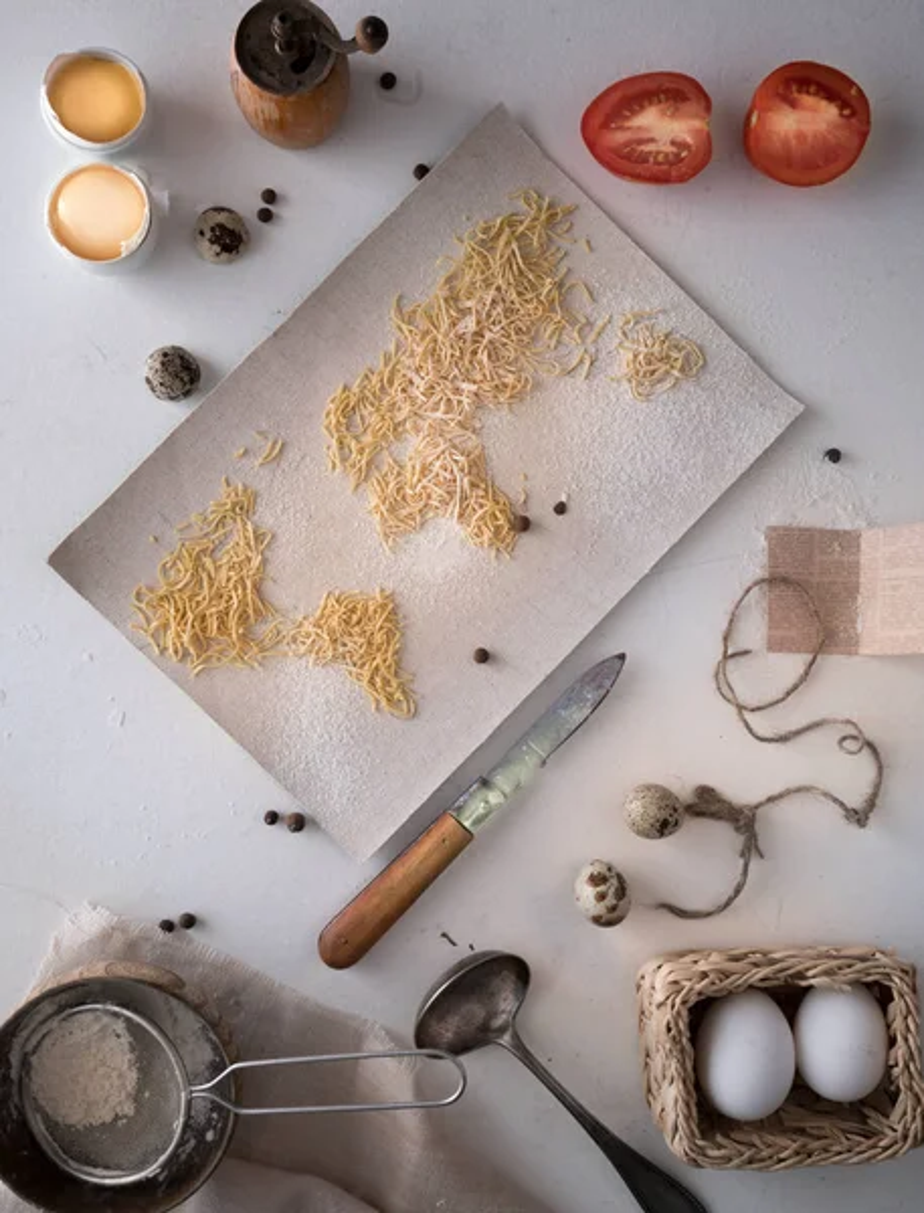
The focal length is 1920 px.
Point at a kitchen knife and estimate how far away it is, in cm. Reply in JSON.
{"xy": [459, 823], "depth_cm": 89.4}
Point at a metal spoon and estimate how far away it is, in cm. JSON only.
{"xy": [490, 1021], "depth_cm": 89.6}
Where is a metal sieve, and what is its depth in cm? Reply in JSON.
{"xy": [166, 1100], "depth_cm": 85.9}
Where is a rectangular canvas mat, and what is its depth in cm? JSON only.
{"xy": [433, 569], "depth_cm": 91.8}
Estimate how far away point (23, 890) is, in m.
0.91
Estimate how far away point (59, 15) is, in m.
0.91
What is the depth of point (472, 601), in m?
0.92
